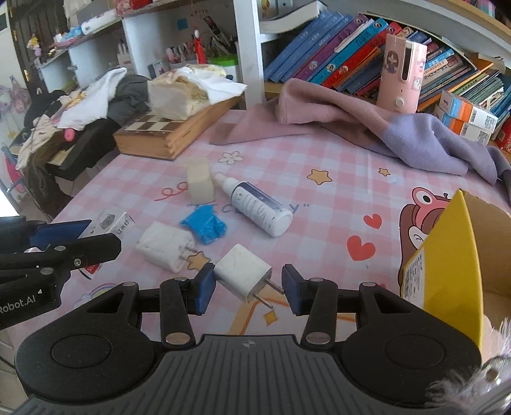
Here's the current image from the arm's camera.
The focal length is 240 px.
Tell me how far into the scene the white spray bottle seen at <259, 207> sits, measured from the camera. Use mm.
It's roughly 258 mm from the lens.
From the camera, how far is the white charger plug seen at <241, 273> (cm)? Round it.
Looks like 13 cm.
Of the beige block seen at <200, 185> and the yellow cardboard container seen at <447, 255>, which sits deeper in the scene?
My answer is the beige block.
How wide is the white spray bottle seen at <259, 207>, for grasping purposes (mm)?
I'd put it at 32 mm.
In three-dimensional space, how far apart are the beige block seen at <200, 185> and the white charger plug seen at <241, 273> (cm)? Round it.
Looks like 18 cm.
